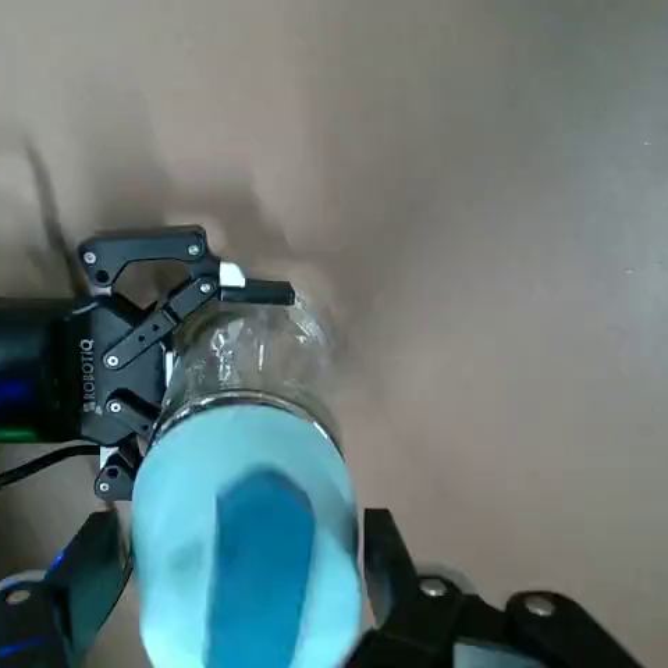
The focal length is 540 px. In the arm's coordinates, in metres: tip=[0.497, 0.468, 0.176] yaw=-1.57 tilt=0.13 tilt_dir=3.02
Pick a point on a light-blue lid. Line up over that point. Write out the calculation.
Light-blue lid: pixel (244, 543)
Spot straight below the gripper: (245, 525)
Gap right in the picture ≈ 0.004 m
Gap up in the picture ≈ 0.022 m (measured parallel to the ground, though from here the point appears below the landing spot)
Picture right, in the arm's axes = (cos(yaw), sin(yaw)) = (cos(-1.57), sin(-1.57)) = (0.001, -1.000)
Picture up, in the arm's axes = (-sin(yaw), cos(yaw)) = (1.000, 0.001)
Move = gap right × picture right + gap up × picture up = 0.004 × (0.001, -1.000) + 0.022 × (1.000, 0.001) = (0.022, -0.004) m
Target = tip + move = (0.497, 0.468) + (0.022, -0.004) = (0.519, 0.464) m
Distance to move = √(0.022² + (-0.004)²) = 0.022 m
Lined up before moving (within 0.02 m)? 0.022 ≥ 0.02, so no
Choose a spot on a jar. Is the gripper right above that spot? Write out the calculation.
Jar: pixel (252, 355)
Spot straight below the gripper: (245, 525)
Gap right in the picture ≈ 0.000 m
Gap up in the picture ≈ 0.036 m
Picture right, in the arm's axes = (cos(yaw), sin(yaw)) = (cos(-1.57), sin(-1.57)) = (0.001, -1.000)
Picture up, in the arm's axes = (-sin(yaw), cos(yaw)) = (1.000, 0.001)
Move = gap right × picture right + gap up × picture up = 0.000 × (0.001, -1.000) + 0.036 × (1.000, 0.001) = (0.036, 0.000) m
Target = tip + move = (0.497, 0.468) + (0.036, 0.000) = (0.533, 0.468) m
Distance to move = √(0.036² + 0.000²) = 0.036 m
Lined up (within 0.02 m)? 0.036 ≥ 0.02, so no
